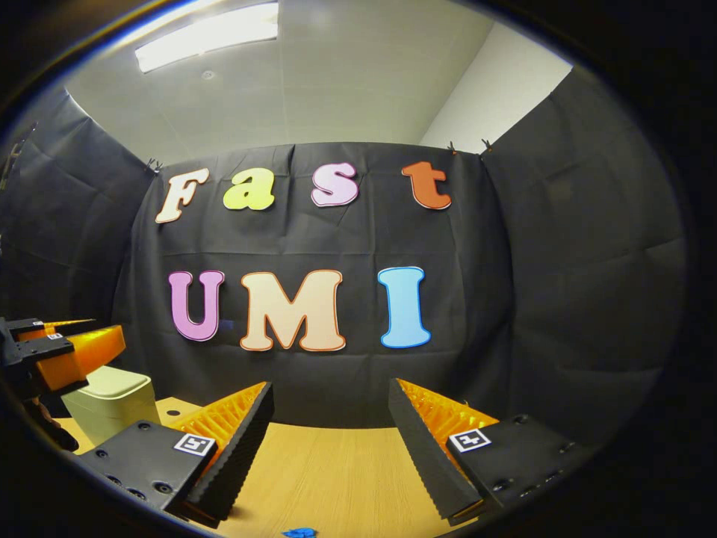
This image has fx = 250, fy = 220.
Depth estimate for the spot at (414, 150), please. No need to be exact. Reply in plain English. 1.04 m from the camera.
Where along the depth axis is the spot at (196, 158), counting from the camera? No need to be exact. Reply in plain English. Roughly 1.05 m.
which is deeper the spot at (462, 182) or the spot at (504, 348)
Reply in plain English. The spot at (462, 182), by depth.
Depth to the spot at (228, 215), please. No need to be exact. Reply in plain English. 0.89 m, roughly.
